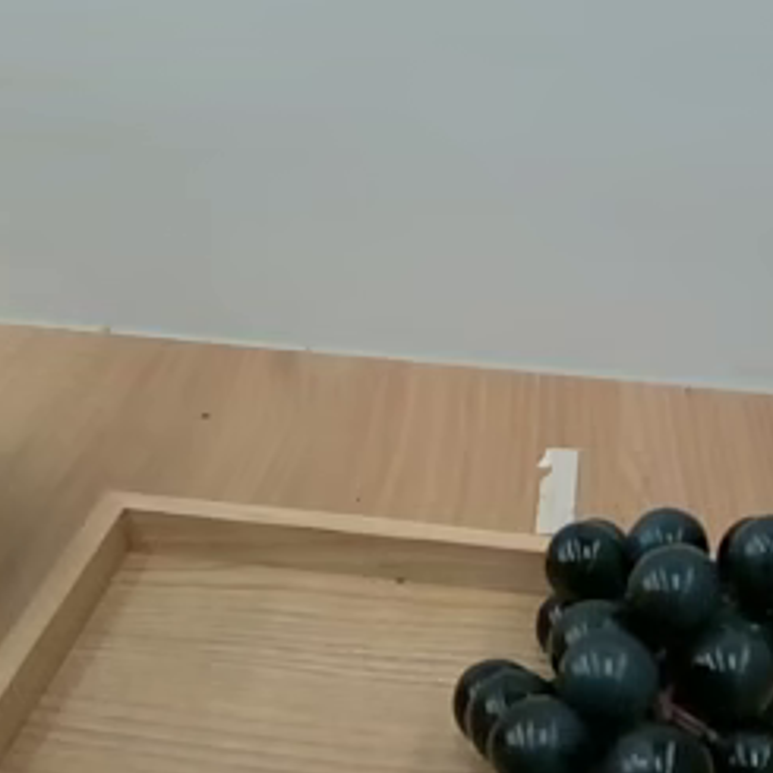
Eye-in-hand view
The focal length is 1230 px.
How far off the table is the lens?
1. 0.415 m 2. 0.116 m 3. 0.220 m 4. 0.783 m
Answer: 3
